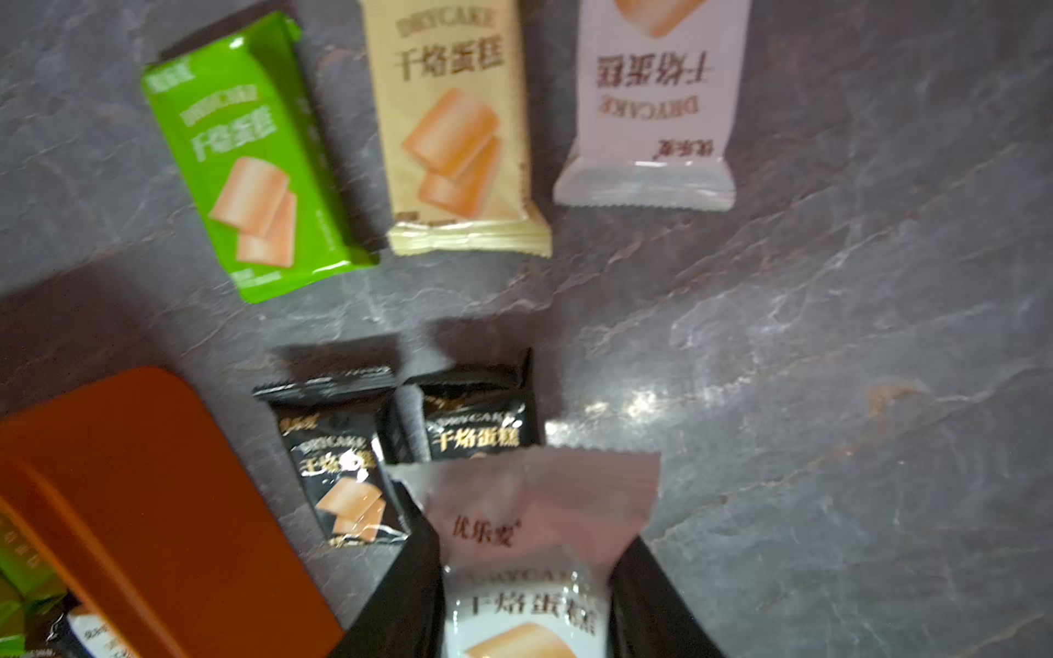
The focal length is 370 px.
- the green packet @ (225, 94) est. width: 0.045 m
